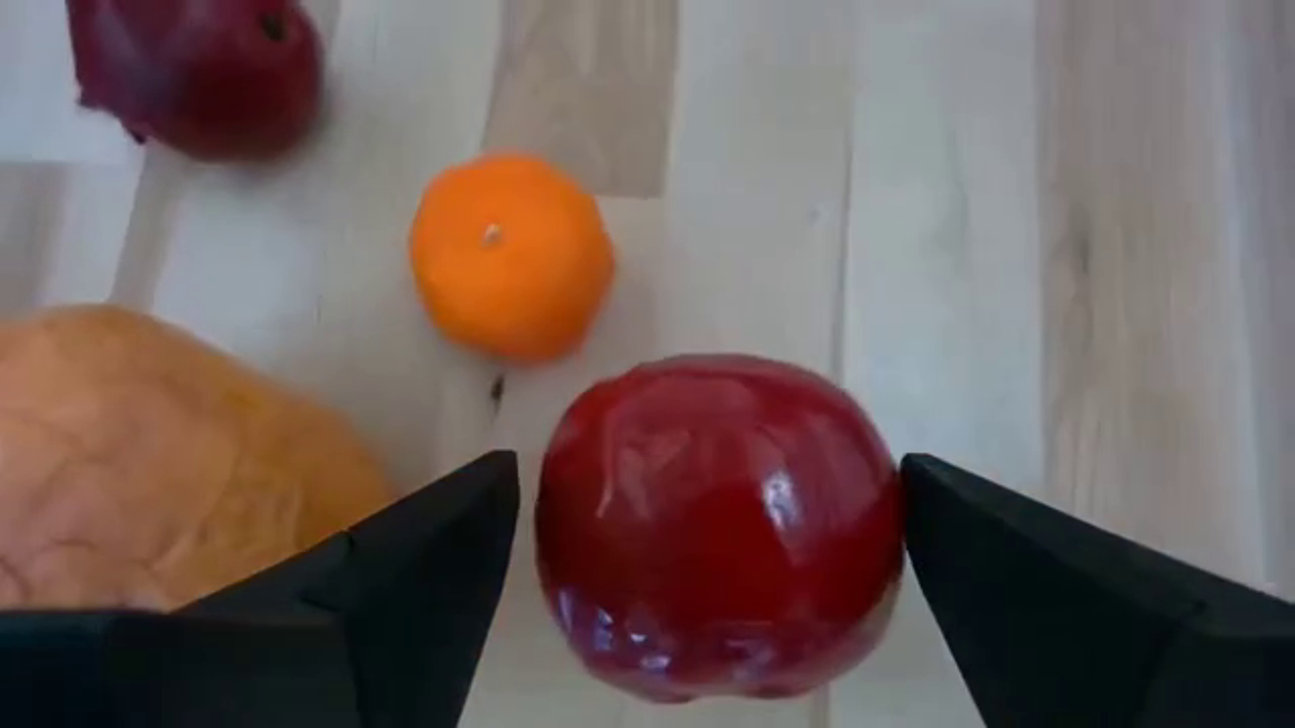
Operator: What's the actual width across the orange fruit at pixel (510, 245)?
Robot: It's about 1.5 inches across.
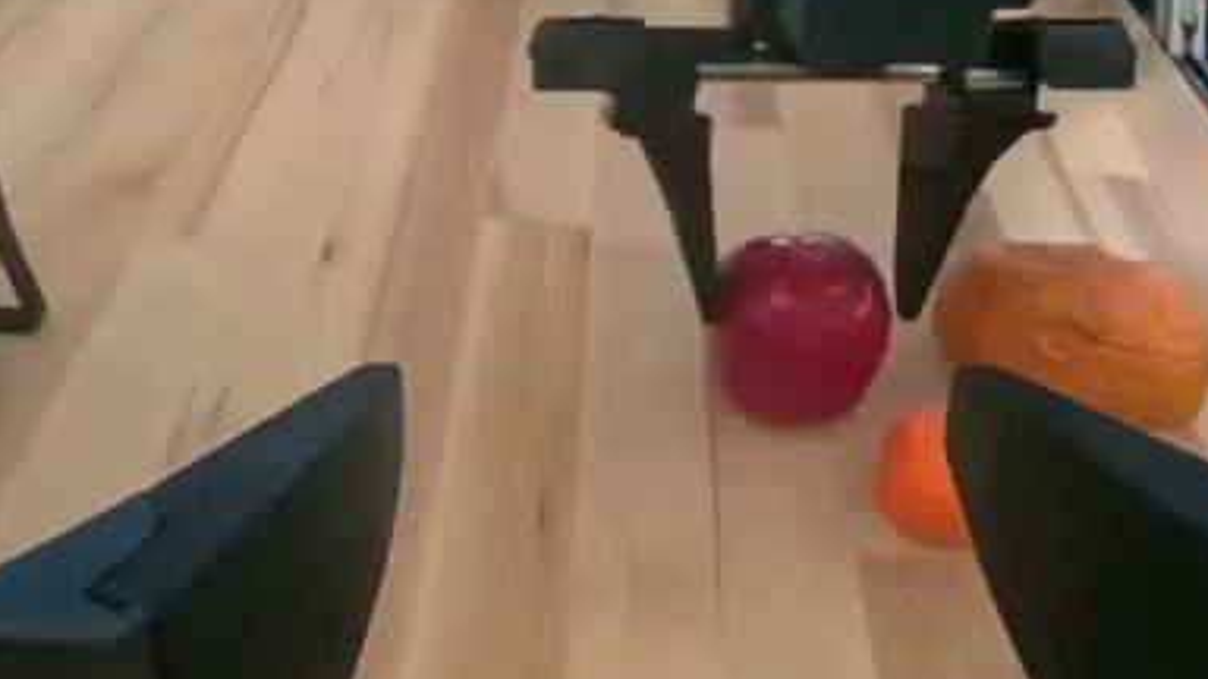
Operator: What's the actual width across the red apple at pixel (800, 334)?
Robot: It's about 2.2 inches across.
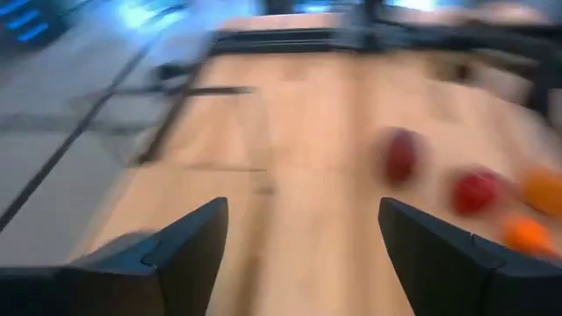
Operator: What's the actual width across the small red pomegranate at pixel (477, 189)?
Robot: It's about 2.4 inches across.
